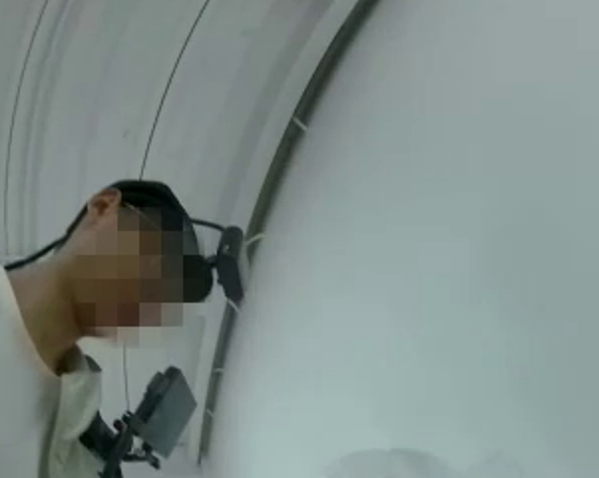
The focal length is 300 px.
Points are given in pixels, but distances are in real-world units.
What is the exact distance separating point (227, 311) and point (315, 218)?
39.10 inches

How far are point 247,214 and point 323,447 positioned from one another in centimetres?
122.5

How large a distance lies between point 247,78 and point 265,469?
6.478 ft

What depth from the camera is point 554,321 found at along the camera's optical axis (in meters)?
0.413

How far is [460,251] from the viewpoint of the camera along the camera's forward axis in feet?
2.168

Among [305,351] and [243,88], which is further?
[243,88]

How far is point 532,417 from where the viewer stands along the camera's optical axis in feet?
1.261

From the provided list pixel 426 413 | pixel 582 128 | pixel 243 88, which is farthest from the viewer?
pixel 243 88

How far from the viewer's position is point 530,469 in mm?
345

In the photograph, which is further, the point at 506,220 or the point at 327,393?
the point at 327,393

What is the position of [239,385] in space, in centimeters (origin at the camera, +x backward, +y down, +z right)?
(-181.6, 87.9, -42.2)

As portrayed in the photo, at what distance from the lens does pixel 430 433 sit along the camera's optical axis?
58.5cm

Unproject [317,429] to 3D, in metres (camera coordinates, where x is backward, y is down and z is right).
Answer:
(-1.017, 0.713, 0.024)

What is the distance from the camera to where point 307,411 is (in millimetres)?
1098

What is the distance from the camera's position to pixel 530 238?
1.674ft

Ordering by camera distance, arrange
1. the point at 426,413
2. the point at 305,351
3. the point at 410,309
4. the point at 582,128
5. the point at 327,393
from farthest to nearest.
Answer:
the point at 305,351 > the point at 327,393 > the point at 410,309 > the point at 426,413 > the point at 582,128

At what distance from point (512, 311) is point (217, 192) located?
1550 mm

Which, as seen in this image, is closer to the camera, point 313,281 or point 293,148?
point 313,281

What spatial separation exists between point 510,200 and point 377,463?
0.723 metres

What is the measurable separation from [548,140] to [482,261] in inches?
12.76

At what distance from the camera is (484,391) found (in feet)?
1.631

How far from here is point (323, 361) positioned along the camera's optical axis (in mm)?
1064

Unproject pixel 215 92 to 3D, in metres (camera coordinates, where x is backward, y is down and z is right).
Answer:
(-1.526, -0.696, -0.421)
